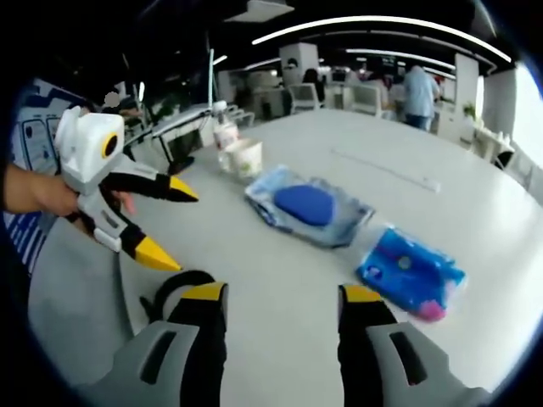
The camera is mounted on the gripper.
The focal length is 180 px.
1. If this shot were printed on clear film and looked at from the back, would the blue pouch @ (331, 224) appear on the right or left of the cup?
left
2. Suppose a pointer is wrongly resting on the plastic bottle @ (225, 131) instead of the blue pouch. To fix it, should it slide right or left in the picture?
right
